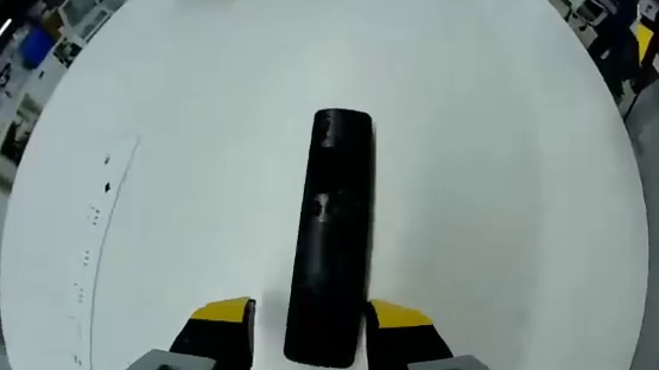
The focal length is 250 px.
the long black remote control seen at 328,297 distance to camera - 11.5 centimeters.
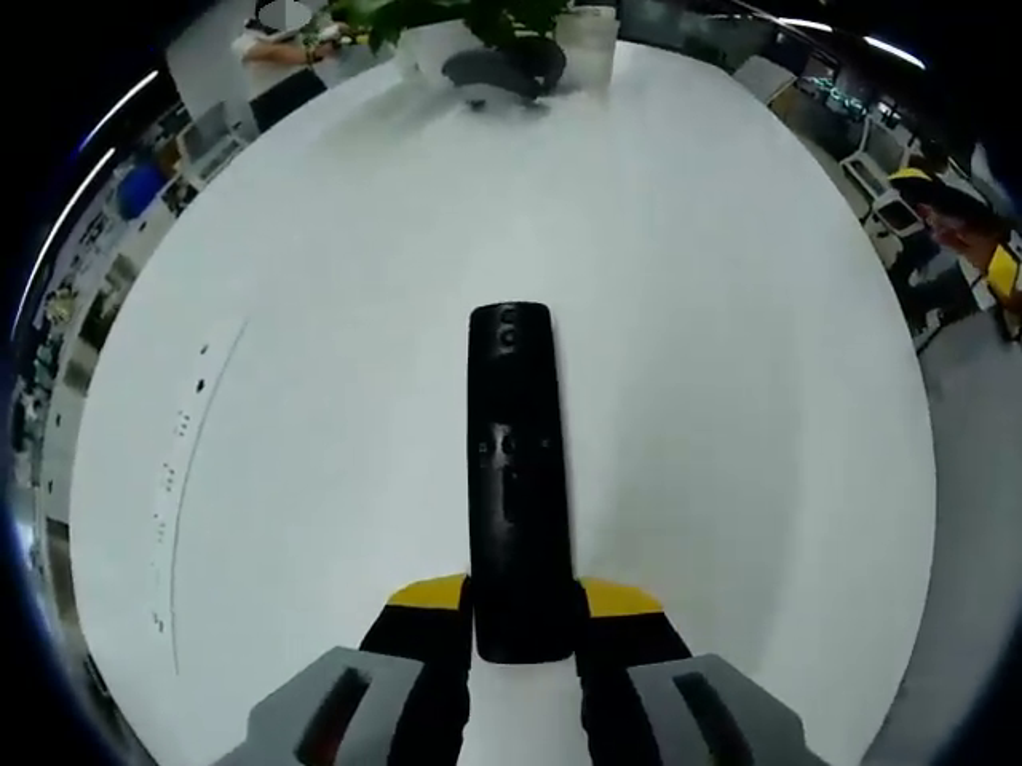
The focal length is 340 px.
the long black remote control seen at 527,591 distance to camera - 10.5 centimeters.
